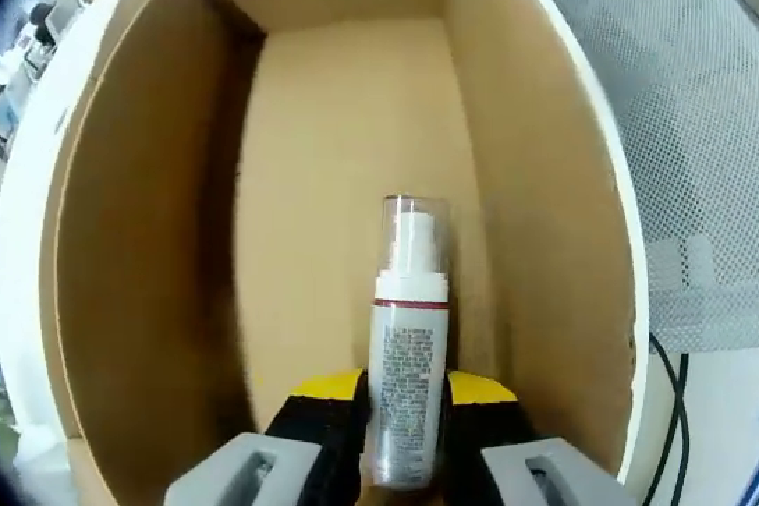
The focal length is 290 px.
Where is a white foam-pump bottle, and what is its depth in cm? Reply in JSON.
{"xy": [411, 311], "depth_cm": 9.7}
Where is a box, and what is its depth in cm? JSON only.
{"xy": [287, 75], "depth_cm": 14.6}
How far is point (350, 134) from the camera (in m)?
0.140
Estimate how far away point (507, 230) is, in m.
0.109
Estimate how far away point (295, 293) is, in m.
0.127
